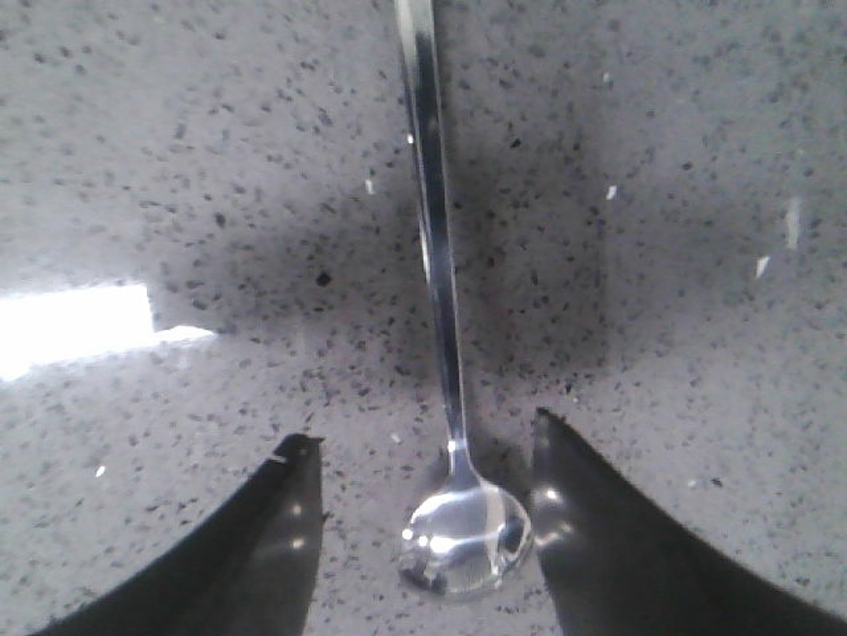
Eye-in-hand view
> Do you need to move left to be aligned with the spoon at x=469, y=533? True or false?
false
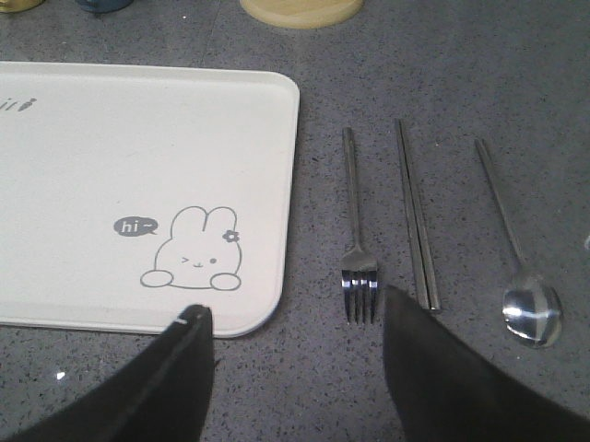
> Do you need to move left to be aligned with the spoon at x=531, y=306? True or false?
false
